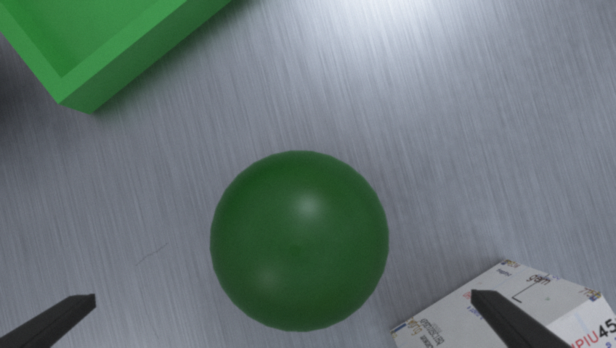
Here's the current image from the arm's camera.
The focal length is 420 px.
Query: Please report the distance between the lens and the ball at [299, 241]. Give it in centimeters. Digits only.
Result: 12.7
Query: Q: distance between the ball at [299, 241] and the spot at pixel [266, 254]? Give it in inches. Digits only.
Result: 0.4
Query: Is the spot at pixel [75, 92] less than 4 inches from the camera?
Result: nope
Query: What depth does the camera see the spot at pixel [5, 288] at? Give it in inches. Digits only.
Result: 7.7
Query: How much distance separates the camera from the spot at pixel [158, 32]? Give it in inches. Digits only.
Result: 7.1
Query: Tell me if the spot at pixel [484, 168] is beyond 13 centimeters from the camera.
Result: yep
